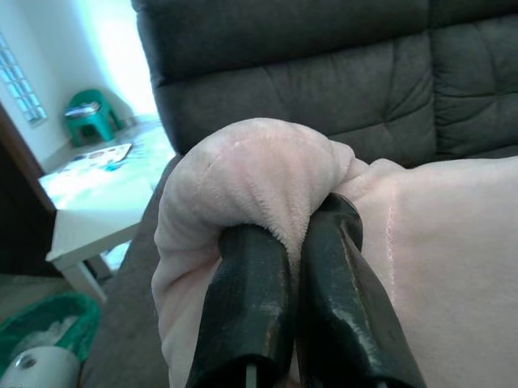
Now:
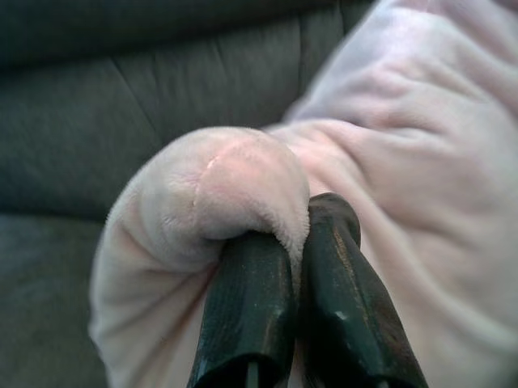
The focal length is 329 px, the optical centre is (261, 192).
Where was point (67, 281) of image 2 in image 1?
hidden
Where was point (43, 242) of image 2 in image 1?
hidden
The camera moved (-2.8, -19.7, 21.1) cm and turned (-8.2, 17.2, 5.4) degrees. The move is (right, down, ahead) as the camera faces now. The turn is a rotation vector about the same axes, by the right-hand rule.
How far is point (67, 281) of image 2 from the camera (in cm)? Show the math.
In image 1: hidden, so can't triangulate
Estimated depth ≈ 41.9 cm
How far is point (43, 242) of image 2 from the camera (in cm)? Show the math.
In image 1: hidden, so can't triangulate
Estimated depth ≈ 46.0 cm
